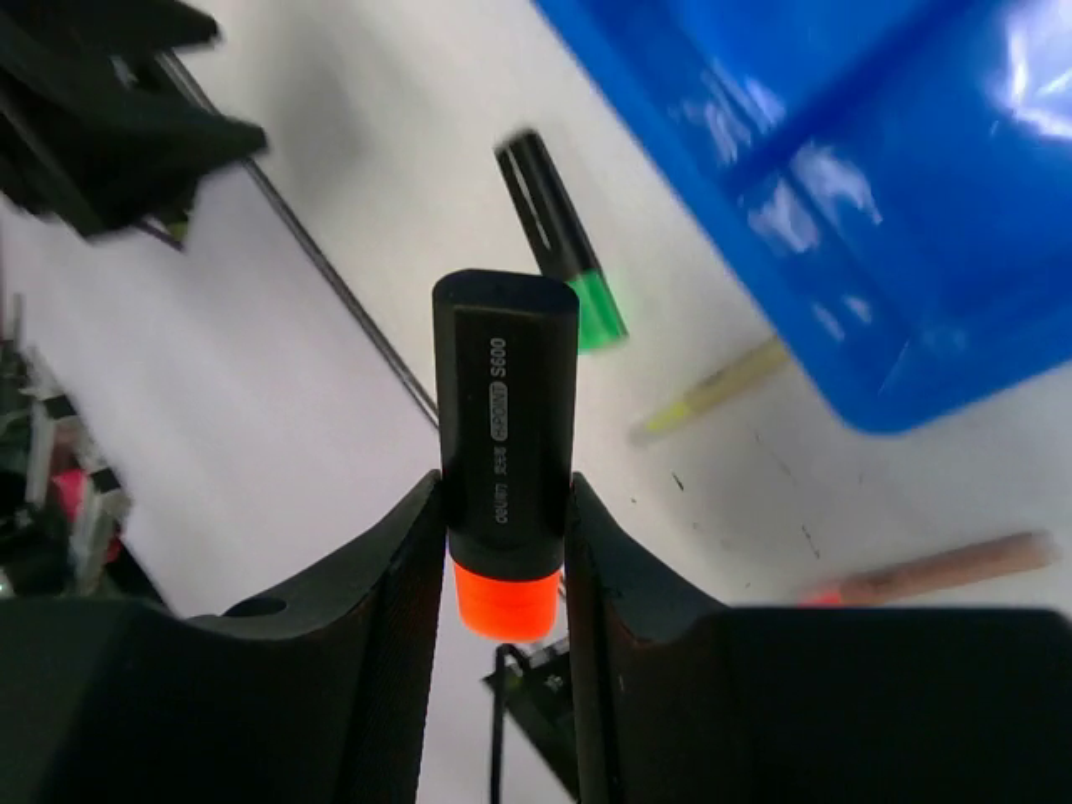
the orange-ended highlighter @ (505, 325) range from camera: 107 millimetres
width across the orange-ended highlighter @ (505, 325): 25 millimetres
